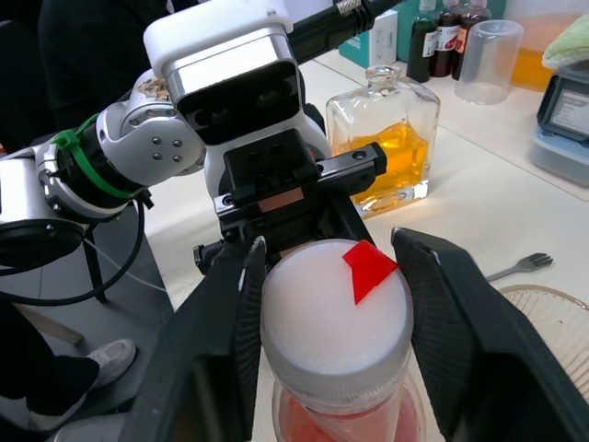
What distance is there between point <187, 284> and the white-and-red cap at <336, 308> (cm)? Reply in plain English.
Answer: About 28.1 centimetres.
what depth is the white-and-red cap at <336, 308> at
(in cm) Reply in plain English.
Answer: The camera is 8.1 centimetres from the white-and-red cap at <336, 308>.
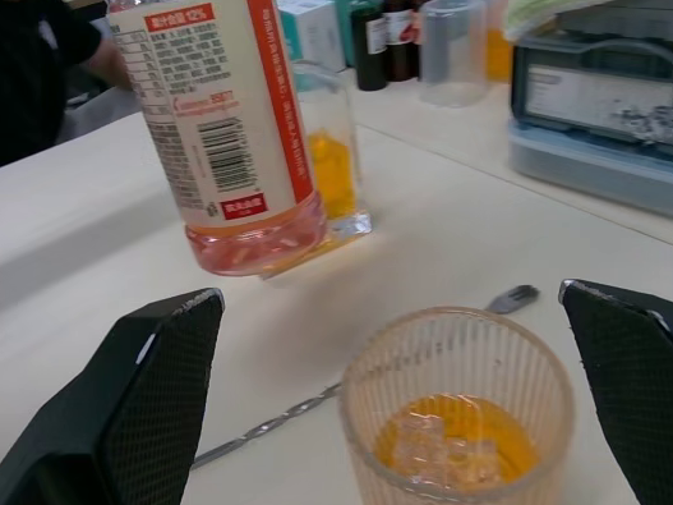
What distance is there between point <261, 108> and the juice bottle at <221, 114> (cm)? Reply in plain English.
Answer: About 1.6 centimetres.
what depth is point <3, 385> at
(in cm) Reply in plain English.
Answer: The camera is 30.1 centimetres from point <3, 385>.
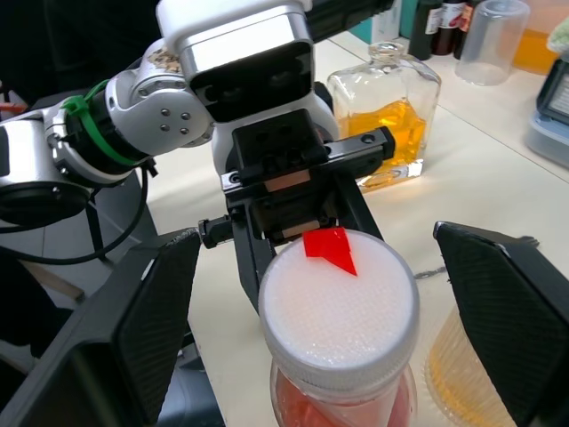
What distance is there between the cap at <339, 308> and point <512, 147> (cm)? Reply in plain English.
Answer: About 42.0 centimetres.
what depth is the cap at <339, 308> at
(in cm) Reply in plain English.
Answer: The camera is 8.0 centimetres from the cap at <339, 308>.
